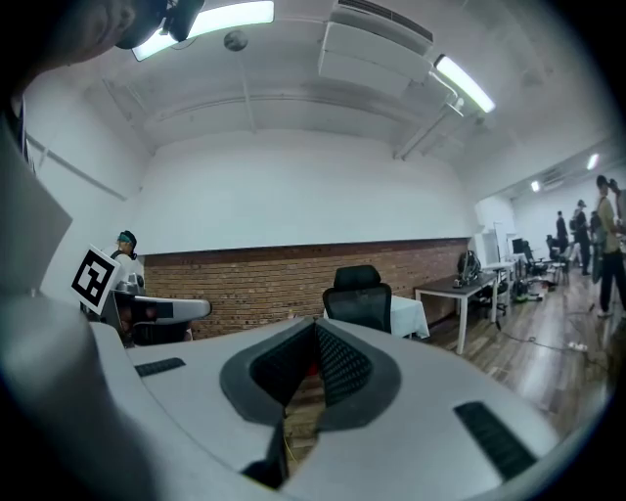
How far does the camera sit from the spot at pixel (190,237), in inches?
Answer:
Approx. 52.8 in
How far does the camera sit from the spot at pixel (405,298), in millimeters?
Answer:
Approx. 1318 mm
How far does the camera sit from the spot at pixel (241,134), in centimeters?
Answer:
Approx. 159.2 cm
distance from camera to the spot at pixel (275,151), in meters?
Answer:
Approx. 1.627 m
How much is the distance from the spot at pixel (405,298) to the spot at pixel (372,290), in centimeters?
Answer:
Approx. 60.9 cm
